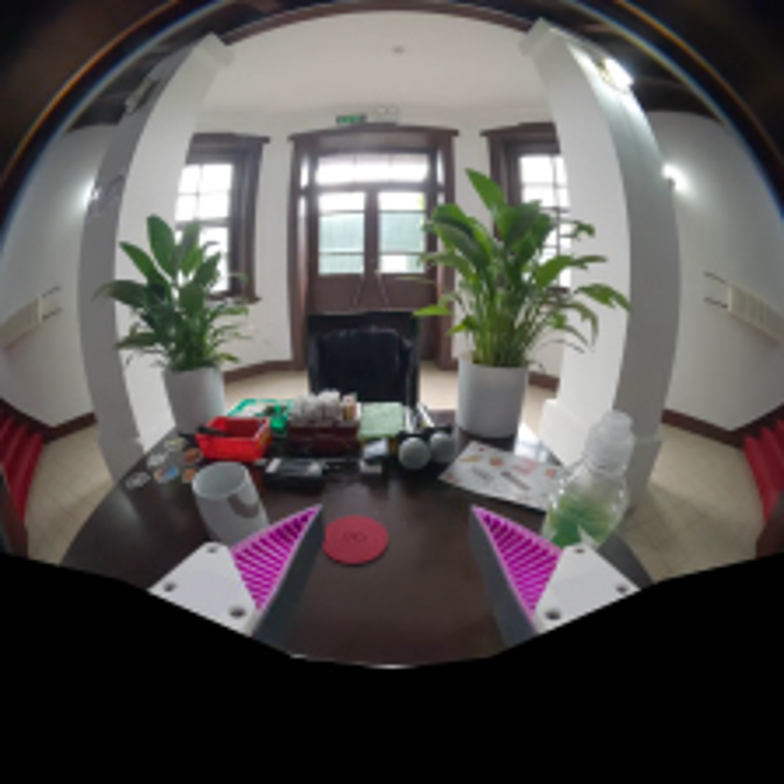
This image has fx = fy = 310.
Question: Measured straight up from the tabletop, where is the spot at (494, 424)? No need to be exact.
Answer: 0.03 metres.

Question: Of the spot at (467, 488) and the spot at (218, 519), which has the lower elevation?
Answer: The spot at (467, 488).

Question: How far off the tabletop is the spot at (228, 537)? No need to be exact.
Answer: 0.03 metres.

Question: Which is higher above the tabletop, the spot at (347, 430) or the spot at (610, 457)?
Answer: The spot at (610, 457).

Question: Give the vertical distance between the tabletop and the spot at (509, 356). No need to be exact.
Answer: 0.16 metres.

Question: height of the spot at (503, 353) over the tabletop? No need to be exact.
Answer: 0.17 metres.

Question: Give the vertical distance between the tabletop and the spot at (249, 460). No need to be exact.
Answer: 0.00 metres.

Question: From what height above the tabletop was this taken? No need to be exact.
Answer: 0.32 metres.

